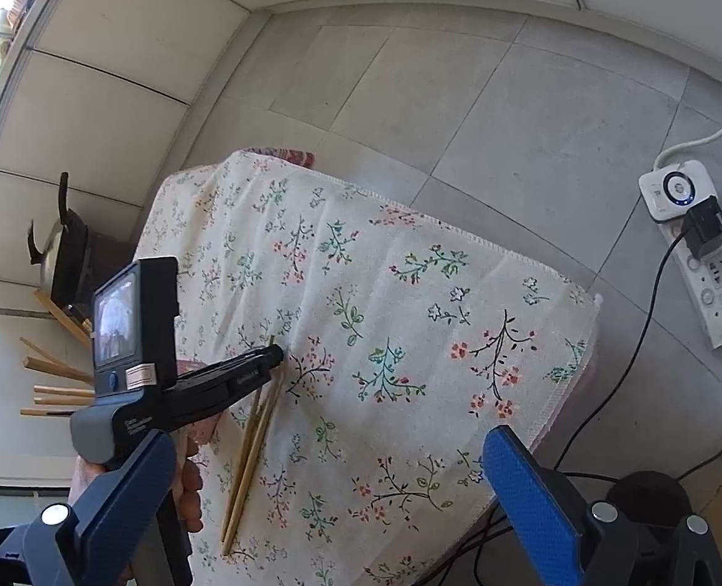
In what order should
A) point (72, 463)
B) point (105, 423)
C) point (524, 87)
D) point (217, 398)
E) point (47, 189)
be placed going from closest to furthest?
point (105, 423)
point (217, 398)
point (524, 87)
point (72, 463)
point (47, 189)

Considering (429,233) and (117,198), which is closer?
(429,233)

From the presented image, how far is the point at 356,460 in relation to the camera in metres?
0.25

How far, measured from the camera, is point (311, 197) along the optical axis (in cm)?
33.4

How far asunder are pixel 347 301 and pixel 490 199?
1.071 feet

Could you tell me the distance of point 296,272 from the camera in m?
0.33

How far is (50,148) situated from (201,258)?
971mm

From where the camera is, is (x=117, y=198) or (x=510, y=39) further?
(x=117, y=198)

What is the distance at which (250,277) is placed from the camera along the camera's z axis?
36.6 cm

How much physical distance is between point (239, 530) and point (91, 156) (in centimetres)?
121.6

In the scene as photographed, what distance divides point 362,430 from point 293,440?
7.4 centimetres

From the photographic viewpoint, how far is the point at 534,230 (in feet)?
1.51

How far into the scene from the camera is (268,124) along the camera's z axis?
919 mm

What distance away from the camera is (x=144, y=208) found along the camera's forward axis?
47.38 inches

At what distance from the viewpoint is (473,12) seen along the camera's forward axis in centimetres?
57.2

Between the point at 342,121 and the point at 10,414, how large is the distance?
1.03 m

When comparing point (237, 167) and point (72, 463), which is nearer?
point (237, 167)

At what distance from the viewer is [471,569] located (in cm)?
41.2

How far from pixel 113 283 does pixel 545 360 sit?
0.27 meters

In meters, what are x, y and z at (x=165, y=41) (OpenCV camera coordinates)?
(-0.600, -0.831, 0.918)

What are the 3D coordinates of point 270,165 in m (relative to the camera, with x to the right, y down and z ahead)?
(-0.096, -0.140, 0.394)

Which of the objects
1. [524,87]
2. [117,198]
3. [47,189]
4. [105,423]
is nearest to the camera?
[105,423]

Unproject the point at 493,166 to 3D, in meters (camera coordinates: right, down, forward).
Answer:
(0.193, -0.186, 0.513)
